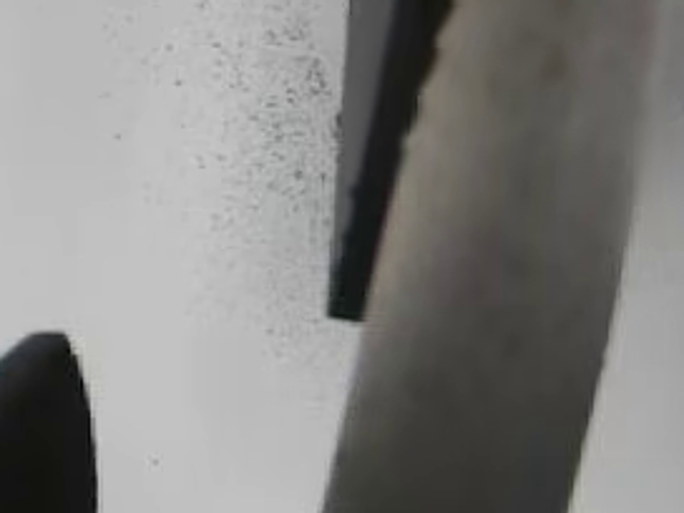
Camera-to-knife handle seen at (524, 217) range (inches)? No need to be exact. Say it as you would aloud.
three inches
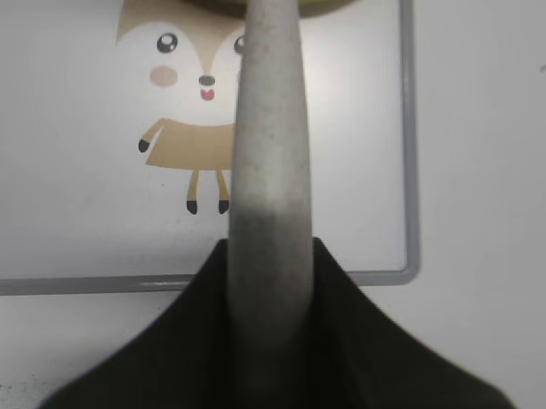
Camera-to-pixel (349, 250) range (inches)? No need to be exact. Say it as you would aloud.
eight inches
